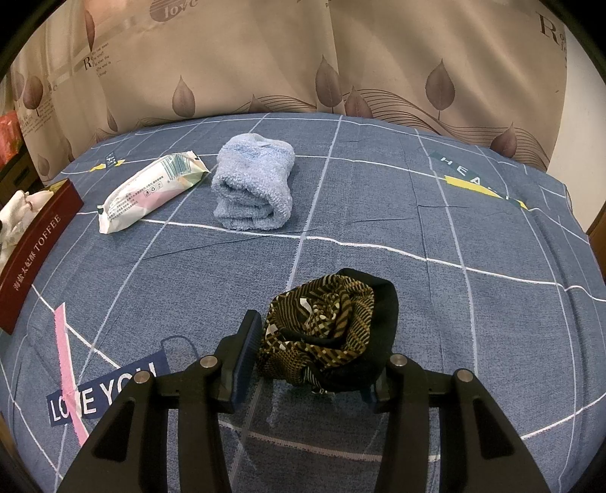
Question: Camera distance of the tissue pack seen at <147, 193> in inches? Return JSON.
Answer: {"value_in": 7.0}

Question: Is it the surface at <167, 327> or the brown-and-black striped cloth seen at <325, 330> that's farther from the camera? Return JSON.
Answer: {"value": "surface at <167, 327>"}

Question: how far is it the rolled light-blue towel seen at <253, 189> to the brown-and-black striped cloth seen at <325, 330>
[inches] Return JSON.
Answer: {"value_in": 3.9}

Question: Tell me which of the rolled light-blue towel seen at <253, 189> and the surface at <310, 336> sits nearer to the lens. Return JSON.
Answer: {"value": "surface at <310, 336>"}

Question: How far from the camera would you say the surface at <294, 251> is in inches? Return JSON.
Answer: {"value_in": 6.1}

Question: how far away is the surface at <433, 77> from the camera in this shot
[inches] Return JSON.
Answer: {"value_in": 9.3}

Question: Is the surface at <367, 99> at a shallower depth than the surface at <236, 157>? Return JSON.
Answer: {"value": false}

